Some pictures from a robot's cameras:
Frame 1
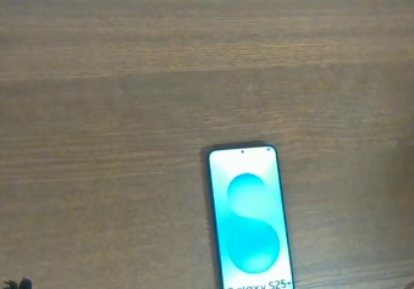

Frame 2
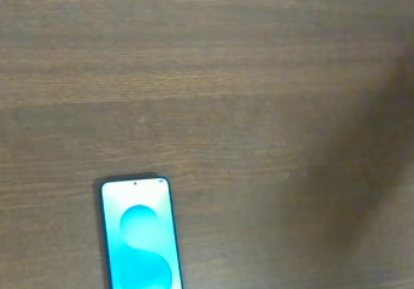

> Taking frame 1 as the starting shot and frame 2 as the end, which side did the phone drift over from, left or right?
Right
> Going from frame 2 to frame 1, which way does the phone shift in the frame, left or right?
Right
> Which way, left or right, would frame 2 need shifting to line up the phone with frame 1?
Right
